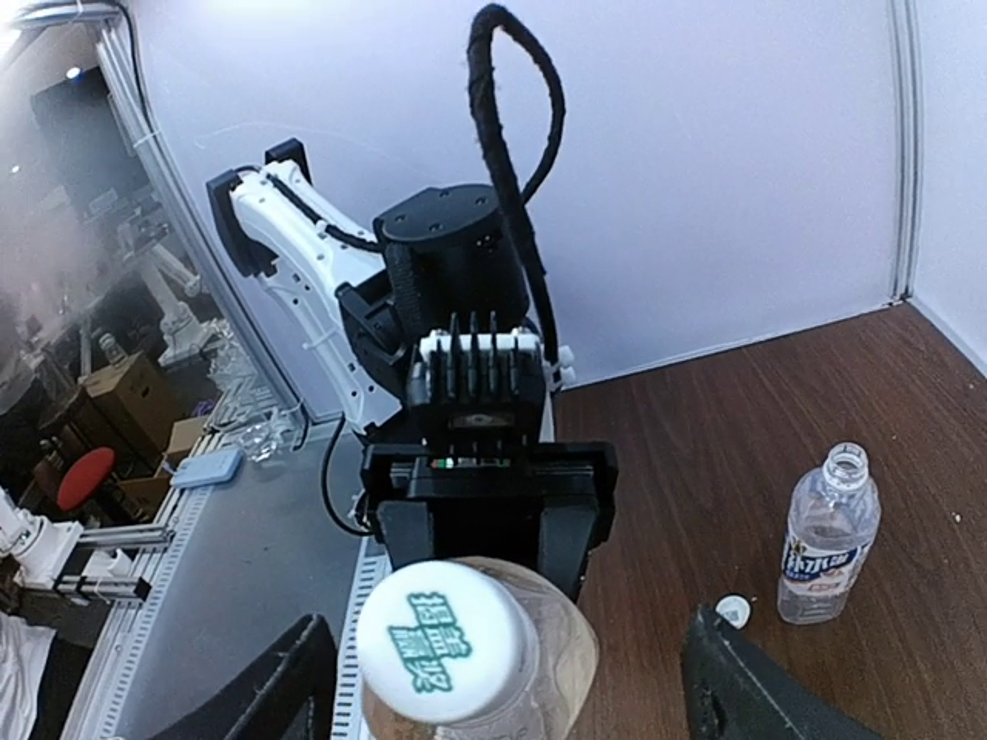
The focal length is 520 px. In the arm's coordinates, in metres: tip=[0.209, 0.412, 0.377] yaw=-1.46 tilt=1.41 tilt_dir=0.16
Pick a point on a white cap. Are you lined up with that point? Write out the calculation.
White cap: pixel (448, 643)
Where the gripper would land if it went straight down: (509, 646)
Offset right in the picture ≈ -0.006 m
Offset up in the picture ≈ -0.007 m
Picture right, in the arm's axes = (cos(yaw), sin(yaw)) = (cos(-1.46), sin(-1.46)) = (0.111, -0.994)
Picture up, in the arm's axes = (-sin(yaw), cos(yaw)) = (0.994, 0.111)
Move = offset right · picture right + offset up · picture up = -0.006 · (0.111, -0.994) + (-0.007) · (0.994, 0.111) = (-0.008, 0.005) m
New position = tip + move = (0.209, 0.412) + (-0.008, 0.005) = (0.201, 0.417) m
Distance to move = √((-0.008)² + 0.005²) = 0.009 m
Lined up (within 0.02 m)? 0.009 < 0.02, so yes
